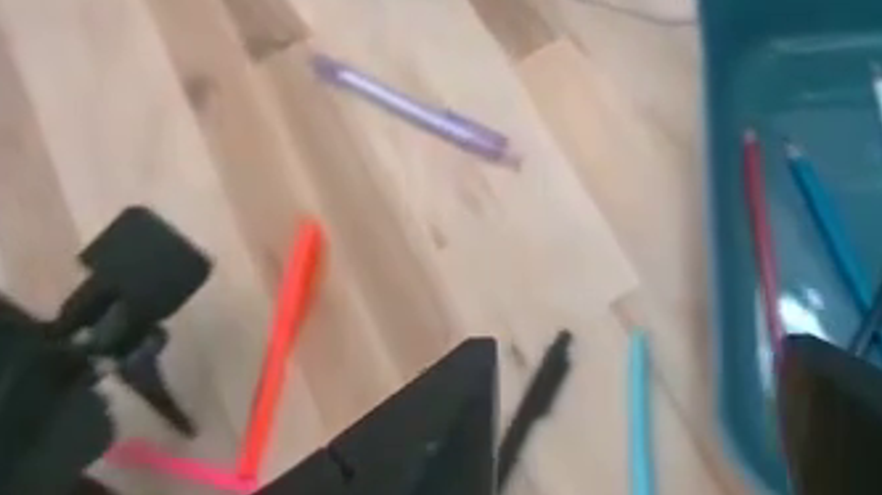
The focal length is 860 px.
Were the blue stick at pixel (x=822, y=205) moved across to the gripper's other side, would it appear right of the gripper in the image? no
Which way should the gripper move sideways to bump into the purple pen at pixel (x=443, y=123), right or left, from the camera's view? left
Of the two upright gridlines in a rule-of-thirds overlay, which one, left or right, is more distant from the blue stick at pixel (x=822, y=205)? left
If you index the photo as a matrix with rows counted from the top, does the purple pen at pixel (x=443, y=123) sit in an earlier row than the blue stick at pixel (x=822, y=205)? yes
